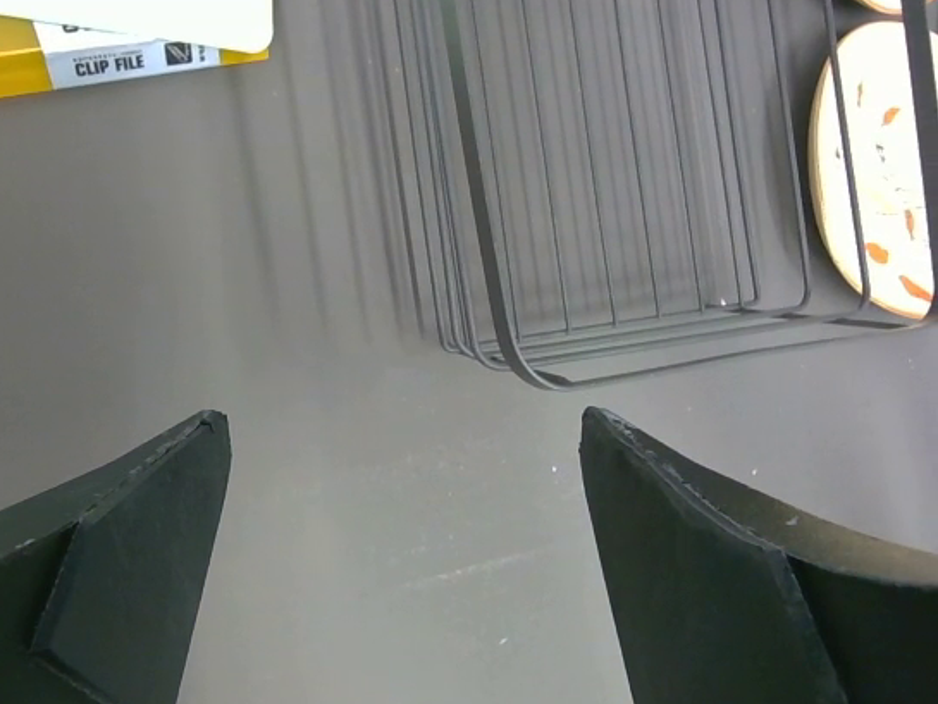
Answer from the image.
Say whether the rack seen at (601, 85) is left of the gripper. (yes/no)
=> No.
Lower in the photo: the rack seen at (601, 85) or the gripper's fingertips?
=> The gripper's fingertips.
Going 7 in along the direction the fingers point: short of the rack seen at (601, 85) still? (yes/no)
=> Yes.
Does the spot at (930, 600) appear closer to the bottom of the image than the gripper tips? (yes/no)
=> Yes.
